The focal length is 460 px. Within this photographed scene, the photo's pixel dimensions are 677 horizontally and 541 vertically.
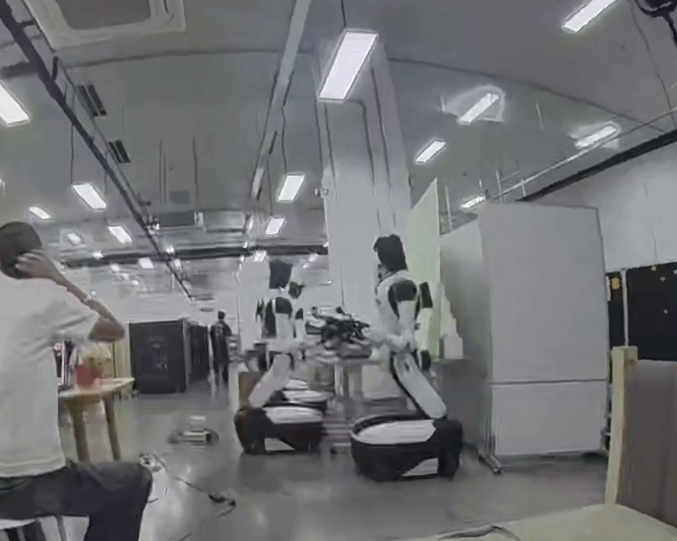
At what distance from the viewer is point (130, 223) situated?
25.549 feet

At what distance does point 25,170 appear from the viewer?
683.9 cm

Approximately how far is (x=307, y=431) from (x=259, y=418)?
38.1 centimetres

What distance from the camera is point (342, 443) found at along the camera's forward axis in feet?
11.672

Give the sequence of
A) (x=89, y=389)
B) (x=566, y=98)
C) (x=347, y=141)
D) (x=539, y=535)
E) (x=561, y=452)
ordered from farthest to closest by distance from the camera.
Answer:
(x=566, y=98) → (x=347, y=141) → (x=561, y=452) → (x=89, y=389) → (x=539, y=535)

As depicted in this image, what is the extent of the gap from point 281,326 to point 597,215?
252.7cm

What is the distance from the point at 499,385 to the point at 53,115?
22.591 ft

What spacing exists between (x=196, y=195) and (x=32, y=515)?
29.707ft

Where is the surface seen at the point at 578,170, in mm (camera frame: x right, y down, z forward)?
(4211, -1912, 7574)

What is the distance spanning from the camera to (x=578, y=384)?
2.978m

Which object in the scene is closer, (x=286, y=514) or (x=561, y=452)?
(x=286, y=514)

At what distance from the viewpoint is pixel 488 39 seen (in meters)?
6.054

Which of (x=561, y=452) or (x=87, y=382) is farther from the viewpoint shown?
(x=561, y=452)

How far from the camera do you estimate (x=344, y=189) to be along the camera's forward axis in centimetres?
611.4

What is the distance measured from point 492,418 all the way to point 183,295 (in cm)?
593.2

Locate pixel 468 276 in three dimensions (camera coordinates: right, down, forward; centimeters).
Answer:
(94.7, 1.0, 334.9)

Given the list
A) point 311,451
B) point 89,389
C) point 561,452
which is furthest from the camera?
point 311,451

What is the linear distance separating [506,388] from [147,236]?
665.0 centimetres

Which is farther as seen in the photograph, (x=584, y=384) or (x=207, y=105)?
(x=207, y=105)

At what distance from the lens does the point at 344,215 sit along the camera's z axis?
6063 millimetres

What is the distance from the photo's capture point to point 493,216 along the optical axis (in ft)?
10.091

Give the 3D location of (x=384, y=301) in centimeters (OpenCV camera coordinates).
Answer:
(28.7, 18.4, 290.9)

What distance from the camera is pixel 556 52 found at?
6203 mm
